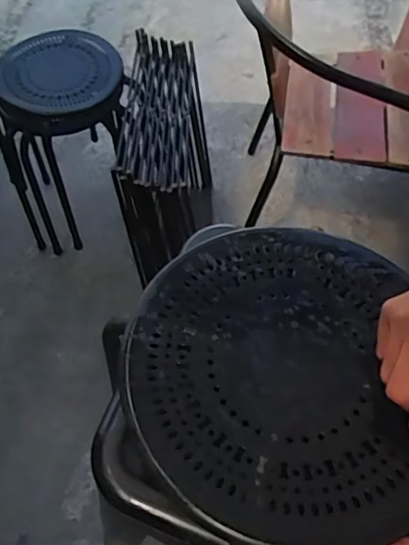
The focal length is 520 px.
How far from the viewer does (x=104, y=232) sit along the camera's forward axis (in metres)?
1.46

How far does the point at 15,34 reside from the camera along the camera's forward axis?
2304 mm

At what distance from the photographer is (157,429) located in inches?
16.25

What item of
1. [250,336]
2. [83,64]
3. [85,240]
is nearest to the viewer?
[250,336]

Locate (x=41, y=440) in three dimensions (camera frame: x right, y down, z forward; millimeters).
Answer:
(-366, 378, 1155)

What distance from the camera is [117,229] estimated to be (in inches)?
57.79

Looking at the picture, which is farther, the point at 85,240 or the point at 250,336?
the point at 85,240

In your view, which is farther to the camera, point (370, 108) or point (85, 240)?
point (85, 240)

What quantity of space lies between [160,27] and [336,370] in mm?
2349

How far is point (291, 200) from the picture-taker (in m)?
1.56

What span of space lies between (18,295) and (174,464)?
1.07 metres

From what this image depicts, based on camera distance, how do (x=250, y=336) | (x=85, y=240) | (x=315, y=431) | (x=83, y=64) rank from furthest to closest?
(x=85, y=240) → (x=83, y=64) → (x=250, y=336) → (x=315, y=431)

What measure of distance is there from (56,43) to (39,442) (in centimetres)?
89.5

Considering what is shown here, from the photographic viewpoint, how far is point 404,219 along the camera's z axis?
1.55 m

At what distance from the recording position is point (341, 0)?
2447mm

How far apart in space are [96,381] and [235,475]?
91.6 cm

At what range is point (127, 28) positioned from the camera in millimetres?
2332

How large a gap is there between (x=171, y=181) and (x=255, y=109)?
905 mm

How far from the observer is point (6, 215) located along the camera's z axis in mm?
1466

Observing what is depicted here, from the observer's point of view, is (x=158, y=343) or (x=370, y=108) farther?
(x=370, y=108)

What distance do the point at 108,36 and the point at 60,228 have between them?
1350 mm

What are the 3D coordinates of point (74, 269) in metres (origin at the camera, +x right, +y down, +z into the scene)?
(-0.360, -0.009, 1.401)

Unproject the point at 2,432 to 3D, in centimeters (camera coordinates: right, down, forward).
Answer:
(-45.3, 35.9, 114.8)
